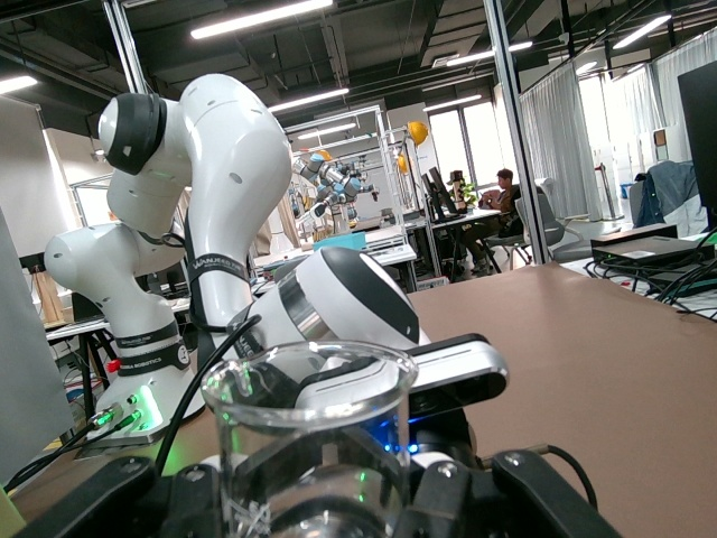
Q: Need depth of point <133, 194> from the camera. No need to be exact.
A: Close to 66 centimetres.
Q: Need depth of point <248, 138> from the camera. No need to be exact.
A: Close to 50 centimetres.
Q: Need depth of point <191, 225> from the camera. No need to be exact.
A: Close to 49 centimetres.
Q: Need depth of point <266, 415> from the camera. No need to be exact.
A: Close to 10 centimetres.
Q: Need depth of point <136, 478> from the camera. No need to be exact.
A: Close to 10 centimetres.
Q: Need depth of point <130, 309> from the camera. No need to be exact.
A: Close to 75 centimetres.
